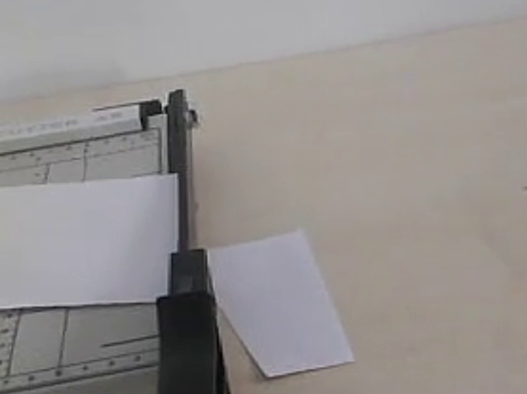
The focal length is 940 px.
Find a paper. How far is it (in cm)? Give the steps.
Location: (274, 297)
Edges: (232, 325), (326, 288)
Span in pixels = √((326 − 232)² + (325 − 288)²) = 101 px
Actual span ≈ 4.7 cm
Distance from the camera = focal length × actual span / span in pixels = 940 × 4.7 / 101 = 43.7 cm
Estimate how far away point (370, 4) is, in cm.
64.5
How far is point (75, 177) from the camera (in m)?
0.483
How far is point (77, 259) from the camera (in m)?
0.419
